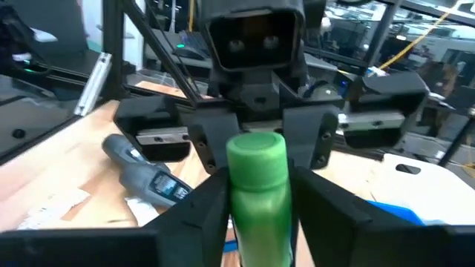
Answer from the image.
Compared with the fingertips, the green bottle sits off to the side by 0.4 cm to the left.
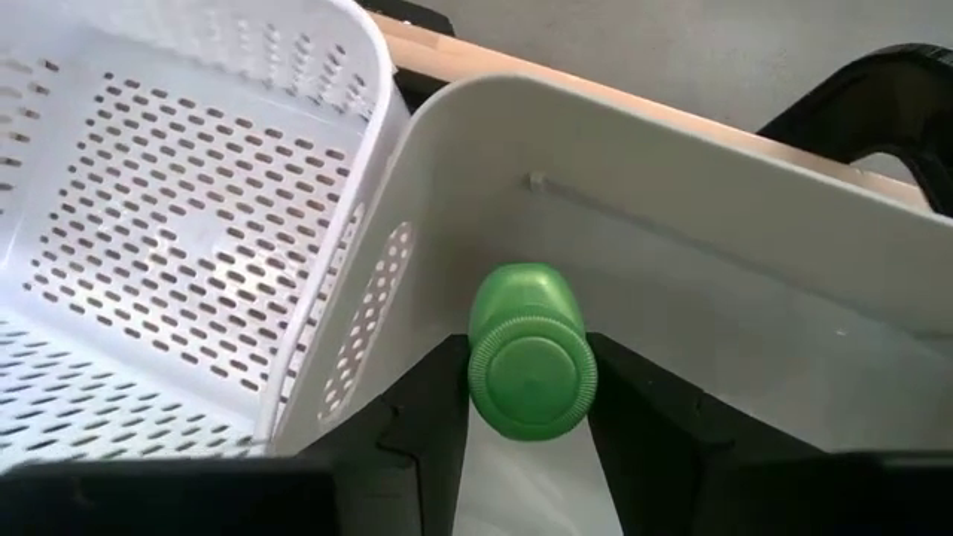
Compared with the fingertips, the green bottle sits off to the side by 0.2 cm to the left.
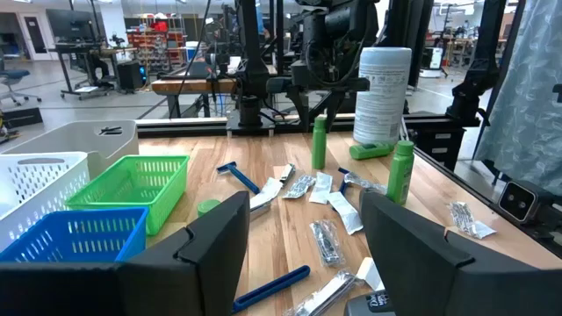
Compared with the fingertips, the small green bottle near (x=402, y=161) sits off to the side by 15.7 cm to the right.
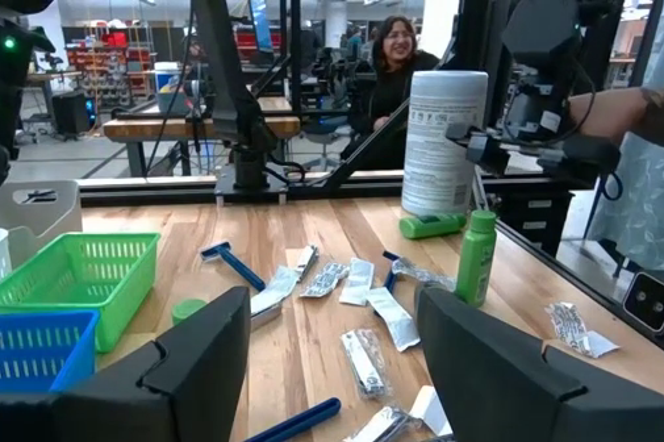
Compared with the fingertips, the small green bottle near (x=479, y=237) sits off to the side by 15.7 cm to the right.
